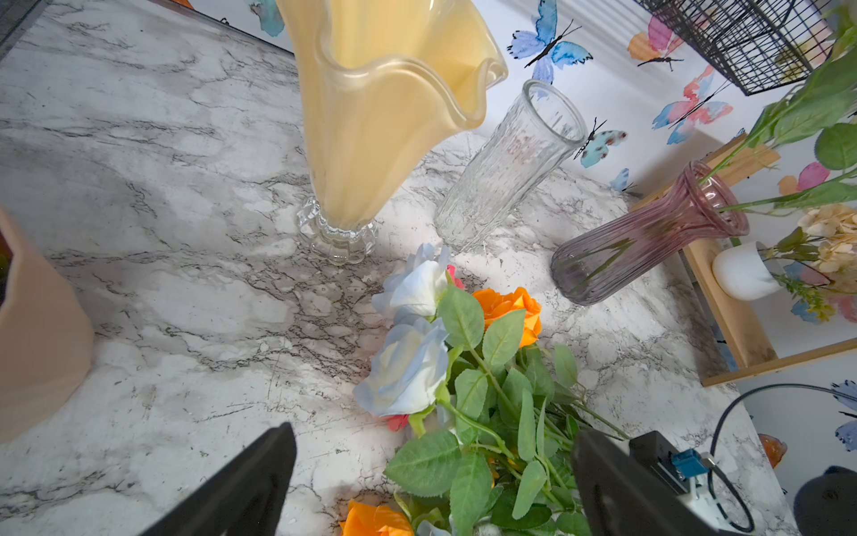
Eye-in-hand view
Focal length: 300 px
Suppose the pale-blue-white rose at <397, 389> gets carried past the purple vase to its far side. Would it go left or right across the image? right
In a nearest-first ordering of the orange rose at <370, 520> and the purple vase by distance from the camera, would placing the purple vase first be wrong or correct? wrong
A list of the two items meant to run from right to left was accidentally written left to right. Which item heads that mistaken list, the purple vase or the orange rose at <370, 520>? the orange rose
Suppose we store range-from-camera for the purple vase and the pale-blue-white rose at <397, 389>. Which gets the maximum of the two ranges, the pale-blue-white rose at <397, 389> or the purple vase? the purple vase
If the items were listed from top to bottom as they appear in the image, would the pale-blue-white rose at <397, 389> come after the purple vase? yes
